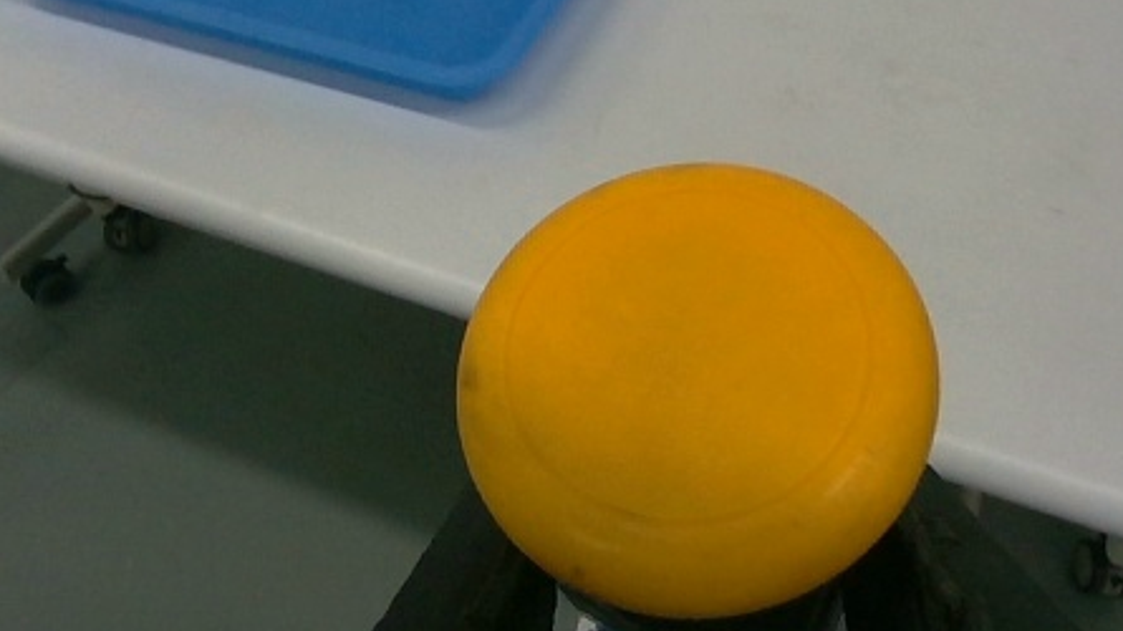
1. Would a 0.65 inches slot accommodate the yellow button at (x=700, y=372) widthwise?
No
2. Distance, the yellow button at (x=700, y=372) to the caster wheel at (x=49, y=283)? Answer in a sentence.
The vector from the yellow button at (x=700, y=372) to the caster wheel at (x=49, y=283) has a length of 56.1 inches.
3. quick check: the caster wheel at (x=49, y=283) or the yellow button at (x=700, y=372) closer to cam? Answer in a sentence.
Between the caster wheel at (x=49, y=283) and the yellow button at (x=700, y=372), the lens is nearest to the yellow button.
